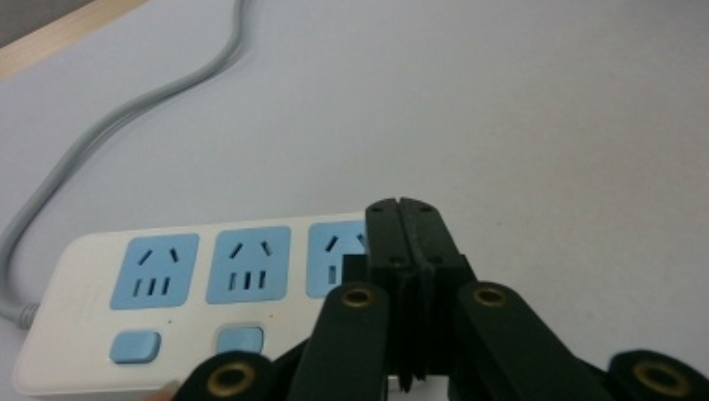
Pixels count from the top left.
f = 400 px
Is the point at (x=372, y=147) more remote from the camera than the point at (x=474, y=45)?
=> no
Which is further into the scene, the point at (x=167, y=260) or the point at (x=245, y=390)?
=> The point at (x=167, y=260) is further away.
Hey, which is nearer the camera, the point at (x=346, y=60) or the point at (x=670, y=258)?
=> Looks like the point at (x=670, y=258).
